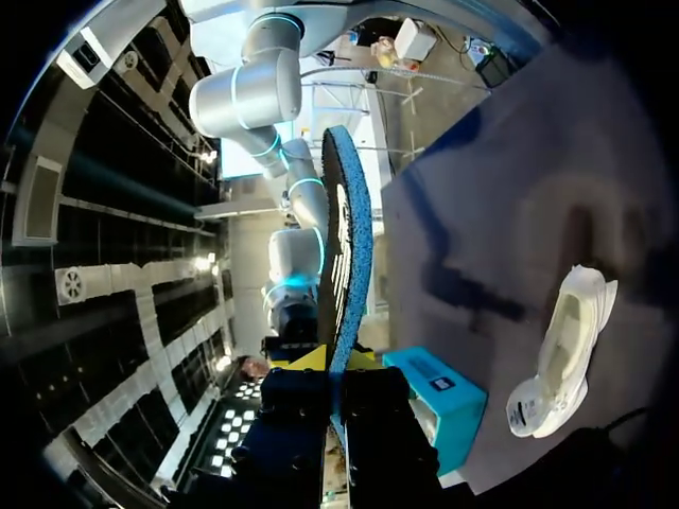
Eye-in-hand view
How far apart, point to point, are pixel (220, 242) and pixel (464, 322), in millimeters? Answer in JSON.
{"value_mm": 7873}
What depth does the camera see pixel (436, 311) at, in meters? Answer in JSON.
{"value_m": 0.618}
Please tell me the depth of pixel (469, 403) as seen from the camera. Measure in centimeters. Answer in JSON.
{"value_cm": 35.2}
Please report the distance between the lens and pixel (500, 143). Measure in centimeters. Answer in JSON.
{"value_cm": 31.0}
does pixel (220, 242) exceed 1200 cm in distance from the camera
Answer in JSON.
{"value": false}
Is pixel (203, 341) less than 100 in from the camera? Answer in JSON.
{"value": false}
